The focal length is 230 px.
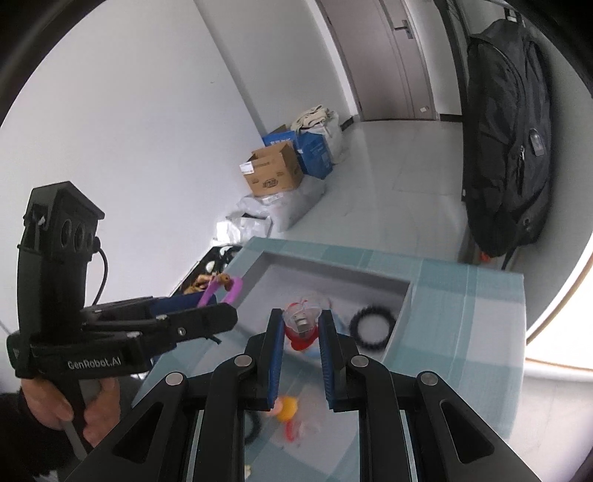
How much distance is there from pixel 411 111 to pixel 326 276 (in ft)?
7.55

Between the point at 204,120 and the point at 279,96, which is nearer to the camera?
the point at 204,120

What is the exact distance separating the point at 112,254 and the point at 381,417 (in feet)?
3.51

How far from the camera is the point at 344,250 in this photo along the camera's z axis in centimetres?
31.7

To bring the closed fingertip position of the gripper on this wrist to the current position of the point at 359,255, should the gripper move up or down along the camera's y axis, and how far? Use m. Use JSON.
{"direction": "up", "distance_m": 0.039}

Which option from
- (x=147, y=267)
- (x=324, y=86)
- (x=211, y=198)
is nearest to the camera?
(x=147, y=267)

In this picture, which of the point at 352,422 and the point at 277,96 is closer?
the point at 352,422

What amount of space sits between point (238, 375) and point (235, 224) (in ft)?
3.58

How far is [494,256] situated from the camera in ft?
1.14

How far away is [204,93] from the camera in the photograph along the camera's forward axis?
85.5 centimetres

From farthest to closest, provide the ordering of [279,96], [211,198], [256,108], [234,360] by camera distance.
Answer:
[279,96], [256,108], [211,198], [234,360]

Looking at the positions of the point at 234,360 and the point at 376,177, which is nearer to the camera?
the point at 234,360

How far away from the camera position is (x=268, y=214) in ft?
3.71

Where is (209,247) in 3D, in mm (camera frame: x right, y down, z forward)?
(-485, -54, 1125)

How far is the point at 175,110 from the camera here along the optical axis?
779mm

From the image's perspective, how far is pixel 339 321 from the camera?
235 millimetres

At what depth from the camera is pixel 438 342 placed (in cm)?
18.3

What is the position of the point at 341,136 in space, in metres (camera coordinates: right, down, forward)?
(0.270, -0.838, 1.415)

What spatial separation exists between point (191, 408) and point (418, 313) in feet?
0.73

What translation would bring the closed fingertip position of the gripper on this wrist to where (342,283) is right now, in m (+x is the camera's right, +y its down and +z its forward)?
(0.041, -0.009, 0.107)

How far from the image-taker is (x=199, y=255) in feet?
3.58

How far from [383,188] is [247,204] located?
72.8cm

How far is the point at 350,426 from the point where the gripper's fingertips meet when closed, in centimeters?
12.4

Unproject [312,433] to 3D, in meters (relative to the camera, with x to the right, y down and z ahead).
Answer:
(0.009, 0.161, 0.163)

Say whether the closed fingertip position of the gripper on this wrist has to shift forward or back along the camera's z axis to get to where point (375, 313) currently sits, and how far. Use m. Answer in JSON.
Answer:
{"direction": "forward", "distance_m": 0.098}

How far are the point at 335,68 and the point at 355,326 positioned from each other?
2.45 m

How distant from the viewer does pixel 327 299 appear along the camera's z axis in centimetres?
26.4
